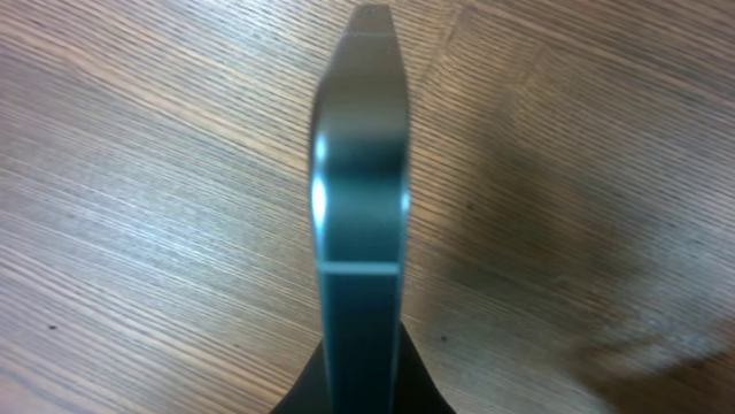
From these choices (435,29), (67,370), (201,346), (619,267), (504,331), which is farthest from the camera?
(67,370)

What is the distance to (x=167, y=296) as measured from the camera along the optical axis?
225 millimetres

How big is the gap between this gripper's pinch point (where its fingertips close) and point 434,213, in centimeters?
10.2

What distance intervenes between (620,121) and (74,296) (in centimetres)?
32.1

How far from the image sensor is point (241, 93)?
0.584 ft

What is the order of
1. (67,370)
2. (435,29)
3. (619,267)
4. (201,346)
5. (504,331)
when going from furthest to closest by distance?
(67,370) → (201,346) → (504,331) → (619,267) → (435,29)

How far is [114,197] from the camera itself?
0.21m

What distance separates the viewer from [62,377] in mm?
262

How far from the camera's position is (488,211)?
7.18 inches

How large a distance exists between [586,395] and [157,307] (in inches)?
10.22

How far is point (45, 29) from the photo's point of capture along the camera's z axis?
0.590ft

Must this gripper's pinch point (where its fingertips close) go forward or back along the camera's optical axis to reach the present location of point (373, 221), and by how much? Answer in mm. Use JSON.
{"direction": "back", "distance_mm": 46}

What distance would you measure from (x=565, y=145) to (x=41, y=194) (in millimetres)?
281

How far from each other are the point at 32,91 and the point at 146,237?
0.304ft

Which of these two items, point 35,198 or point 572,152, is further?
point 35,198

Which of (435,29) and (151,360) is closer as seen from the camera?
(435,29)

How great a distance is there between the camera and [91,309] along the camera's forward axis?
237mm

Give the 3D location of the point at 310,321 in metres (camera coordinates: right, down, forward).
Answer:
(-0.034, 0.066, 0.218)

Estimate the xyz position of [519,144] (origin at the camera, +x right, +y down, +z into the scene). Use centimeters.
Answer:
(6.9, -2.9, 17.0)

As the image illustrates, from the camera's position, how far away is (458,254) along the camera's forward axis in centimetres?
19.2

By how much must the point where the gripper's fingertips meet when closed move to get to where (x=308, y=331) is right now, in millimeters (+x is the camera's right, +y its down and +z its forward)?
(-35, 39, 125)

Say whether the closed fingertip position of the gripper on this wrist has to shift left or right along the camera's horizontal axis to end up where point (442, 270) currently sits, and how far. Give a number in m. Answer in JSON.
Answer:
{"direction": "right", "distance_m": 0.040}

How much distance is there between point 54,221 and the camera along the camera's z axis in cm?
21.7

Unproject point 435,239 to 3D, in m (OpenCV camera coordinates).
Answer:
(0.034, 0.016, 0.191)

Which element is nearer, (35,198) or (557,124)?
(557,124)

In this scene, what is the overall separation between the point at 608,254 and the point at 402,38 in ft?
0.47

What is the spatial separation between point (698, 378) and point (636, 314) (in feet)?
0.18
